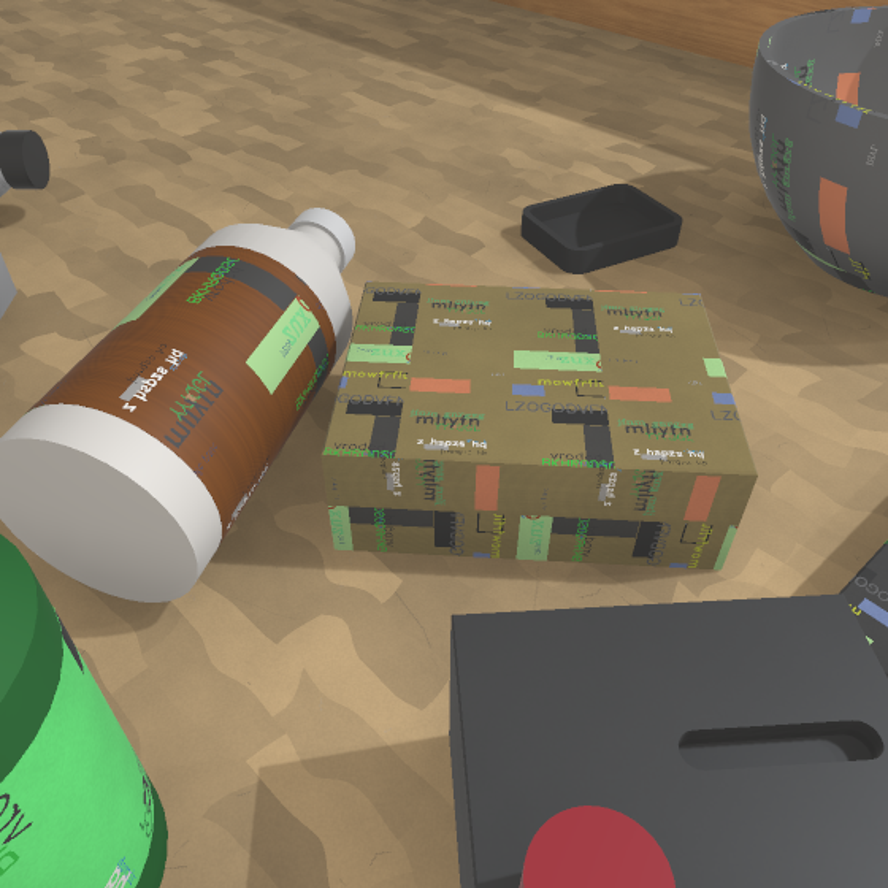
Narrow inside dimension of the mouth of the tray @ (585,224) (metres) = 0.048
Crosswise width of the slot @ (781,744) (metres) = 0.008
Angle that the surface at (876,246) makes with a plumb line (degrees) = 31
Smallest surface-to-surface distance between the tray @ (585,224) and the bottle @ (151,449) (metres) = 0.109
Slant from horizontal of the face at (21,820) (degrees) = 90
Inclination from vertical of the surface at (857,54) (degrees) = 8
